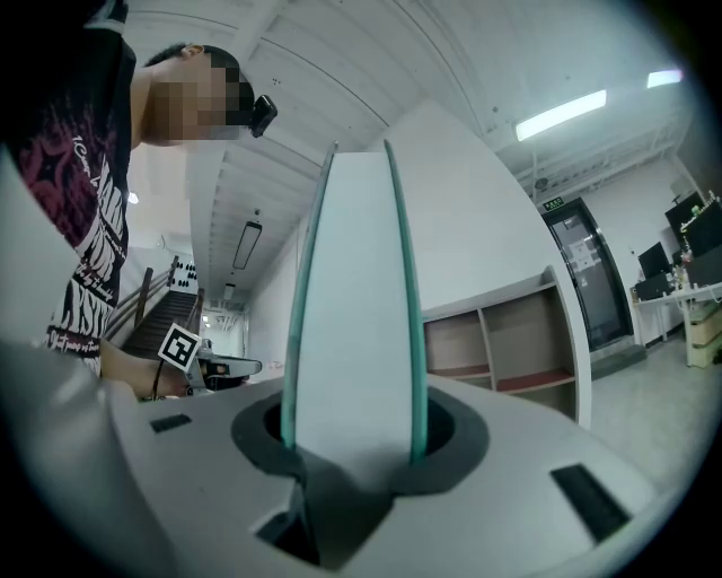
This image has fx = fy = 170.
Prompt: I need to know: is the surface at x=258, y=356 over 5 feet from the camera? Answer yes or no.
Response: yes

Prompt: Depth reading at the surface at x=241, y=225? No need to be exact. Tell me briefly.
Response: 7 feet or so.

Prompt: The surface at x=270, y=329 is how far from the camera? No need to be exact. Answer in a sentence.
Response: I'd say 8 feet.

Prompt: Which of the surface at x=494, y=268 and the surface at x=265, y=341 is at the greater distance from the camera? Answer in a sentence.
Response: The surface at x=265, y=341 is deeper.

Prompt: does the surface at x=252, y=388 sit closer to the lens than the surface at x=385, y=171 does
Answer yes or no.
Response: yes

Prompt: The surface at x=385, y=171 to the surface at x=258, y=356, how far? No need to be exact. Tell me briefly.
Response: About 11 feet.

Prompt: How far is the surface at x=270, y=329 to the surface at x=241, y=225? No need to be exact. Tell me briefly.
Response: Just about 5 feet.

